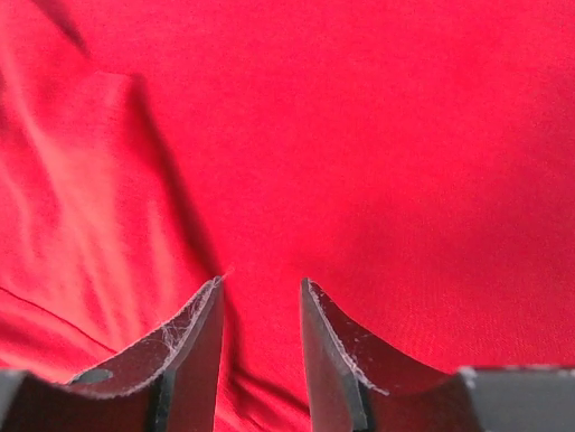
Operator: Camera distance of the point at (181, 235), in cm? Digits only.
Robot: 19.2
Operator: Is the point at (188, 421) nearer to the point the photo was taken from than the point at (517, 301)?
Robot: Yep
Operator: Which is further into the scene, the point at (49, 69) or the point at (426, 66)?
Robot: point at (49, 69)
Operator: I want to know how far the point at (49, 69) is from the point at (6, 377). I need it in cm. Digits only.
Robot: 22.7
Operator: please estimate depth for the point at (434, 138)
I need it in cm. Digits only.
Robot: 14.5
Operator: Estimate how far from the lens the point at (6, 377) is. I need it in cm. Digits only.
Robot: 3.3
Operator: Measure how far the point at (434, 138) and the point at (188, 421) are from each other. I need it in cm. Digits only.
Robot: 11.2
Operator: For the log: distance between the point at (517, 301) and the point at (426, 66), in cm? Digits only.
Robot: 8.0
